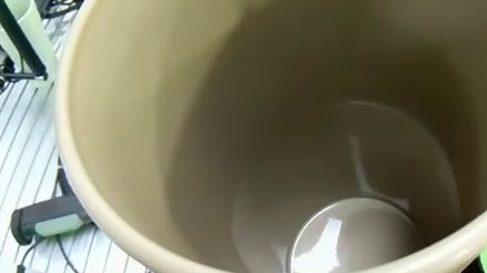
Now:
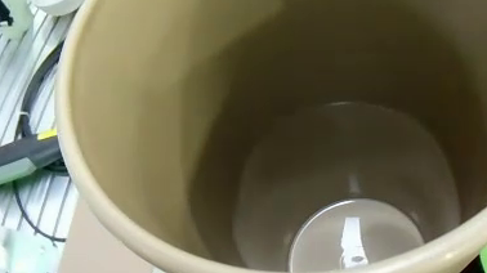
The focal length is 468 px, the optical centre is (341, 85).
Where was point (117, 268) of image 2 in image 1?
out of view
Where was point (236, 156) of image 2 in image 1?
moved
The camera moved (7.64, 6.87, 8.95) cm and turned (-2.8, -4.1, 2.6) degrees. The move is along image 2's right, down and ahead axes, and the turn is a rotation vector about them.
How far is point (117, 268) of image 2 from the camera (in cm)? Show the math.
Match in image 1: out of view, so can't triangulate
Depth ≈ 30.5 cm
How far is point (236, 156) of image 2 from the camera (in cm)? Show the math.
Match in image 1: it moved, so can't triangulate
Depth ≈ 14.8 cm
